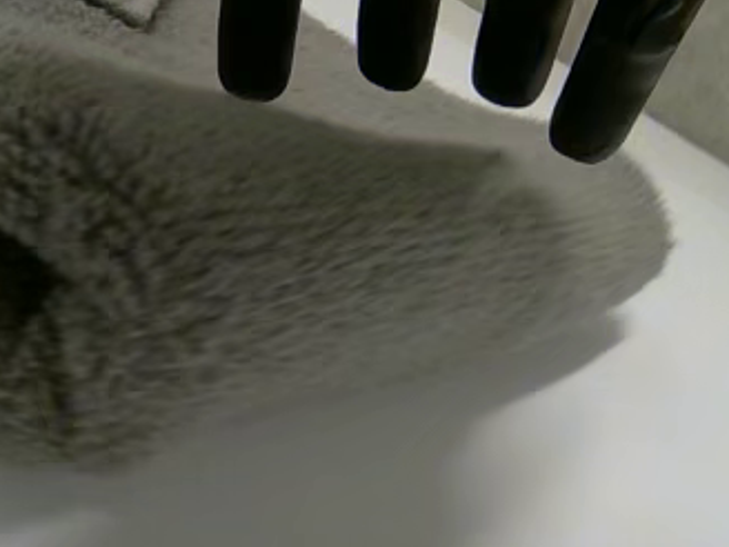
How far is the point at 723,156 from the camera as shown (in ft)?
2.158

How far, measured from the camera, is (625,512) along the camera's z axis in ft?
0.975

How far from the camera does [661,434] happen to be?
1.109 ft

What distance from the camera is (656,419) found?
34.5 cm
